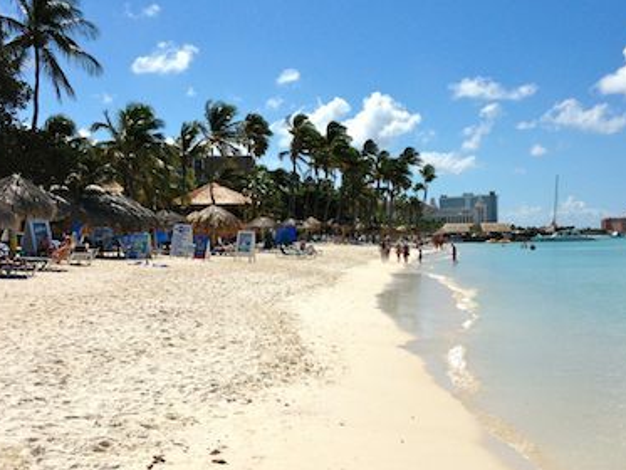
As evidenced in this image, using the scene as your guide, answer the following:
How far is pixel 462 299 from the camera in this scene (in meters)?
21.0

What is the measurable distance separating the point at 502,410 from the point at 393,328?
6.19 meters

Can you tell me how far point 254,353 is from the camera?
8.75 metres

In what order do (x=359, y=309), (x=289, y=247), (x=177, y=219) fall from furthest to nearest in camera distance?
(x=289, y=247)
(x=177, y=219)
(x=359, y=309)

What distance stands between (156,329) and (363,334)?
437 cm

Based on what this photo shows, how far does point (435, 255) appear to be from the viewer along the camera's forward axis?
204 feet

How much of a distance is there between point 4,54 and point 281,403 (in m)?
27.7

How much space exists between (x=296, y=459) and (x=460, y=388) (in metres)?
4.27

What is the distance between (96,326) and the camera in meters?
9.32

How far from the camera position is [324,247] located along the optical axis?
51.4 meters

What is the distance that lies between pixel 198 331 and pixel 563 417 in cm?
529

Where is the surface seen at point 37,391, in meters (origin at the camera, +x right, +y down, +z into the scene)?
(-2.56, 1.46, 5.93)

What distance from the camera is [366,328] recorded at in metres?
13.3

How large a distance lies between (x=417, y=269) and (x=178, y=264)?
62.2 ft

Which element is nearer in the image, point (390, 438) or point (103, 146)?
point (390, 438)

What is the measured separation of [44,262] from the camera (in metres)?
18.4

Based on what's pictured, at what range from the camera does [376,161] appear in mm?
78334

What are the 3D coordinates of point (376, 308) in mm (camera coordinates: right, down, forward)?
(1733, 1994, 17406)

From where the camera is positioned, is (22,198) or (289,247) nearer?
(22,198)

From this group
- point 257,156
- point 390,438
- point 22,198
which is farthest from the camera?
point 257,156

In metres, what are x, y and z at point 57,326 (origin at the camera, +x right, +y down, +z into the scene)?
(-3.62, 1.30, 9.06)

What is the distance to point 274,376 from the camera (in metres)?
7.65

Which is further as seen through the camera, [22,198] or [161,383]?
[22,198]
